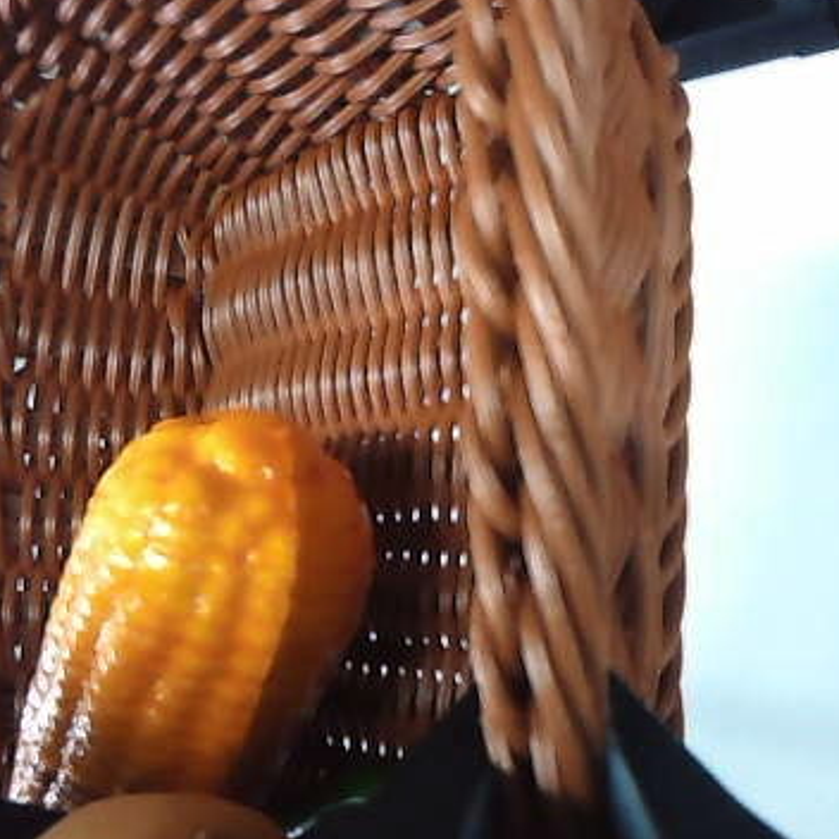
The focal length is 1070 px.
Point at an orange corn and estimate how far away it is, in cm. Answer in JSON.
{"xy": [208, 604], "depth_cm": 17.5}
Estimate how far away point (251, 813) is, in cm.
17.5
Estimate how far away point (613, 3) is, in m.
0.117
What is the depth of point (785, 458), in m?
0.378
